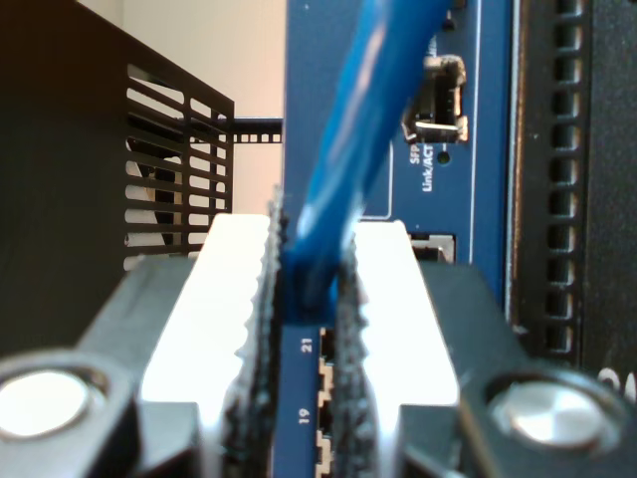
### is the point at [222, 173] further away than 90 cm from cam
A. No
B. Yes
A

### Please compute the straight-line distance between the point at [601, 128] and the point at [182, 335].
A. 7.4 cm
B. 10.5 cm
A

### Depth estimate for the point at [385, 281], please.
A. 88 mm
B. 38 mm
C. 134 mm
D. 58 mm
A

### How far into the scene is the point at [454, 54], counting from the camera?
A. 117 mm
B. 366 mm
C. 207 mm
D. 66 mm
A

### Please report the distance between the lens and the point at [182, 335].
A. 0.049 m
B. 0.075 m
B

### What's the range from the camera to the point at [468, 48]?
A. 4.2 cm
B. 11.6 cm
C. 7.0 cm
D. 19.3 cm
B

